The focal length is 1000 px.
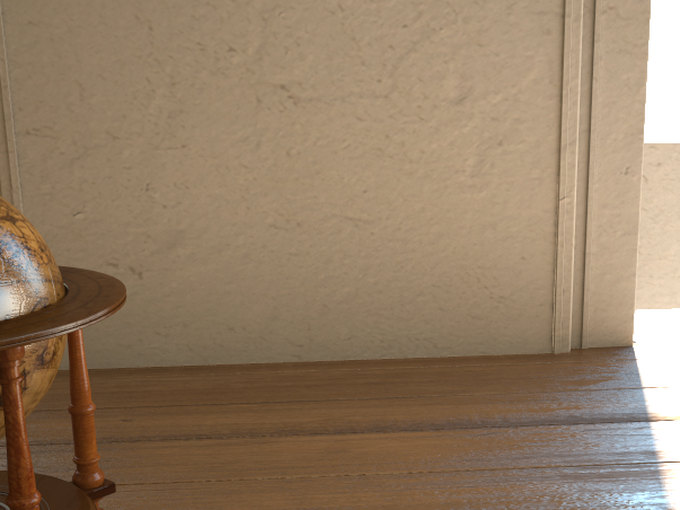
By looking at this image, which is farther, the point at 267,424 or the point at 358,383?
the point at 358,383

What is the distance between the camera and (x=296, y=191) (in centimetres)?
564

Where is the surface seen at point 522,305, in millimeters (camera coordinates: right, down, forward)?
(1068, 294, 5813)

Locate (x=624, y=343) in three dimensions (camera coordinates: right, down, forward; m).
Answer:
(1.72, 0.53, 5.97)

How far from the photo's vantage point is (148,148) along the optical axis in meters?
5.57

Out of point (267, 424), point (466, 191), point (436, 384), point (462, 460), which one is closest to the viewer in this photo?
point (462, 460)

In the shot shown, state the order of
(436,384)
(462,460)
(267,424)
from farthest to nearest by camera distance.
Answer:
(436,384) > (267,424) > (462,460)

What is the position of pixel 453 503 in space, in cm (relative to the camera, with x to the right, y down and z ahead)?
(44, 97, 383)

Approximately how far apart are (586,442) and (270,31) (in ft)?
8.98

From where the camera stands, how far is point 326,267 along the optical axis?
5.73 m

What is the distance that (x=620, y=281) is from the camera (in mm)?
5904

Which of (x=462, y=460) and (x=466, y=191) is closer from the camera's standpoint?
(x=462, y=460)

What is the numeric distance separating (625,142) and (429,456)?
2443 millimetres

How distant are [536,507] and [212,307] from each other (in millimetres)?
2548

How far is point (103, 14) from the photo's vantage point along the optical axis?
5.44 meters

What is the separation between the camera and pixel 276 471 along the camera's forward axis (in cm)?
419

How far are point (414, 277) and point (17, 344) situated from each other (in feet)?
11.1

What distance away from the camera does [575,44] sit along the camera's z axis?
5.56 meters

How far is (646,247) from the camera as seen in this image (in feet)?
22.3

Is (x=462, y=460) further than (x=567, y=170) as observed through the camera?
No

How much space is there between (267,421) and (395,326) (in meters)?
1.26

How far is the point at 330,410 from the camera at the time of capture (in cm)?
495

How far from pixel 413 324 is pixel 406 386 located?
0.59m
